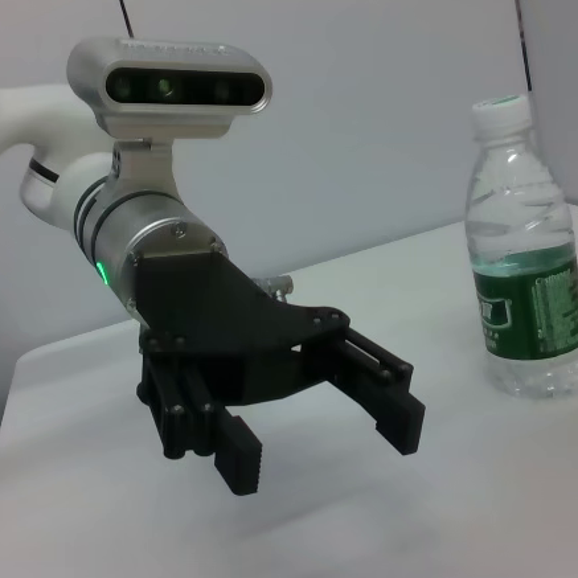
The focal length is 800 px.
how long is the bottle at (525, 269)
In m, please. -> 0.179 metres
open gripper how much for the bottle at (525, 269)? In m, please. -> 0.059 metres
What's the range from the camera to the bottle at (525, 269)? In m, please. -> 0.462 metres
